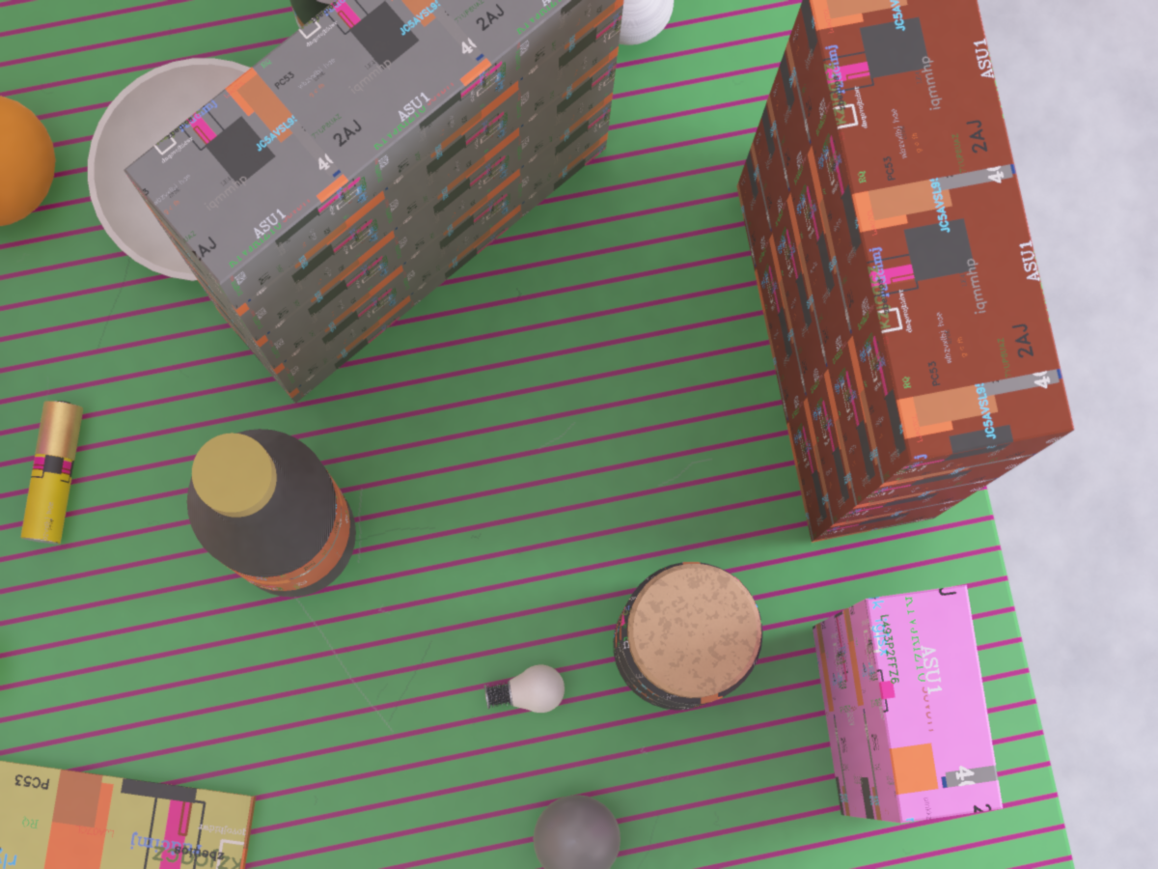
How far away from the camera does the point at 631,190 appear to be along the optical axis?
115.5 cm

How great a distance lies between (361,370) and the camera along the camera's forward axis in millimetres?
1140

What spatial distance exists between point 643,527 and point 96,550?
0.845 feet

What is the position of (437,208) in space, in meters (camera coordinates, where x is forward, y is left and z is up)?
(1.006, 0.059, 0.095)

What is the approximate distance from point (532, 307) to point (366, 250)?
181 millimetres

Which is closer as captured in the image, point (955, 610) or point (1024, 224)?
point (1024, 224)

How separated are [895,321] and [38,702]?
48.2 cm

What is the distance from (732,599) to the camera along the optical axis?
1004 mm

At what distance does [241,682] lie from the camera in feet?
3.670

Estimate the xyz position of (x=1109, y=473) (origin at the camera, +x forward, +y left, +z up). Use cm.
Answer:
(191.2, -42.3, -3.1)

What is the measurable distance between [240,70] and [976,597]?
427 millimetres

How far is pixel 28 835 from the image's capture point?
109.6 cm

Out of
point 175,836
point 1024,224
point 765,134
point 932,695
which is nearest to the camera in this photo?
point 1024,224

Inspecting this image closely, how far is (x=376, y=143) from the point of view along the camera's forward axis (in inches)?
34.17

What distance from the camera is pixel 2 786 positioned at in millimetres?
1099

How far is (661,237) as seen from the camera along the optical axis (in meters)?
1.152

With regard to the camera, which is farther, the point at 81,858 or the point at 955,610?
the point at 81,858
